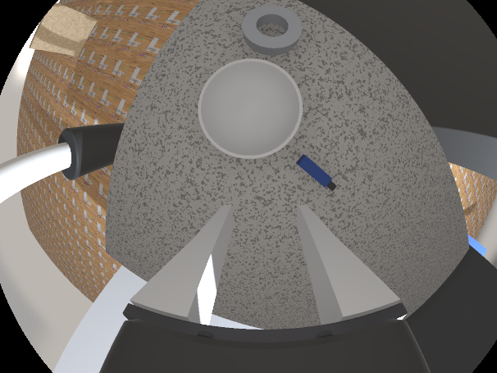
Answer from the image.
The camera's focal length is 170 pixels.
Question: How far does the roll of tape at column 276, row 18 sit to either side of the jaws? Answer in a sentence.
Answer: The arm's lateral step to align the jaws with the roll of tape at column 276, row 18 is 1.3 cm right.

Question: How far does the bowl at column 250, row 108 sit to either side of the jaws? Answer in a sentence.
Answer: The arm's lateral step to align the jaws with the bowl at column 250, row 108 is 1.5 cm left.

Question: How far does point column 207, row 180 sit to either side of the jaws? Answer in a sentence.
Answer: The arm's lateral step to align the jaws with point column 207, row 180 is 6.5 cm left.

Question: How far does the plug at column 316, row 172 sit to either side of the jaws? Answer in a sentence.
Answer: The arm's lateral step to align the jaws with the plug at column 316, row 172 is 5.4 cm right.

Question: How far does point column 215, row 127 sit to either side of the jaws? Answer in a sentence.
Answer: The arm's lateral step to align the jaws with point column 215, row 127 is 4.8 cm left.

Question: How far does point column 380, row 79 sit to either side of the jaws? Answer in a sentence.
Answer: The arm's lateral step to align the jaws with point column 380, row 79 is 14.2 cm right.

